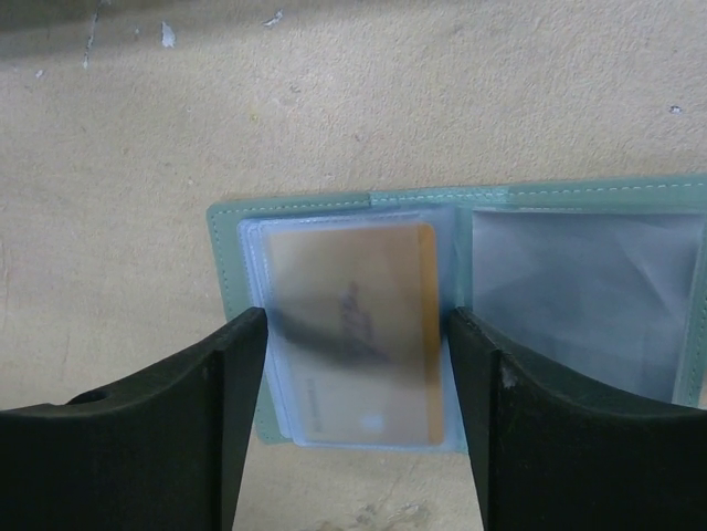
By my estimate, the card holder at <586, 270> is 5 in from the camera.
